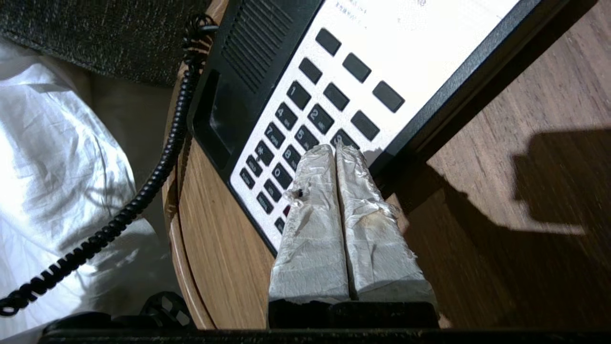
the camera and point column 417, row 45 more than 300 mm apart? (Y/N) N
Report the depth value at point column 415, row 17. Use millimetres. 138
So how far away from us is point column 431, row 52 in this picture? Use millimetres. 132
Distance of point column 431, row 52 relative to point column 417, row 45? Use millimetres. 7
